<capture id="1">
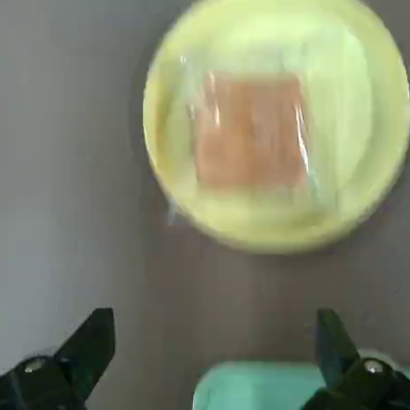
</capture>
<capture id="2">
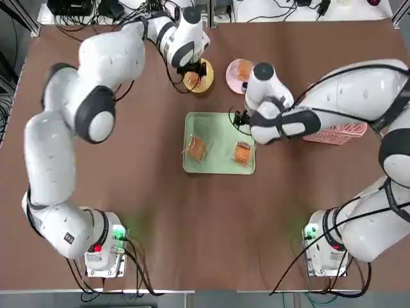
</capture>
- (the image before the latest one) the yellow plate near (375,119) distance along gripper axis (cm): 10.1
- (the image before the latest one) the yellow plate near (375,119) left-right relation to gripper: right
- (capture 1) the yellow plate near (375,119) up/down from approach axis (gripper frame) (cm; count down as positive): -9.8
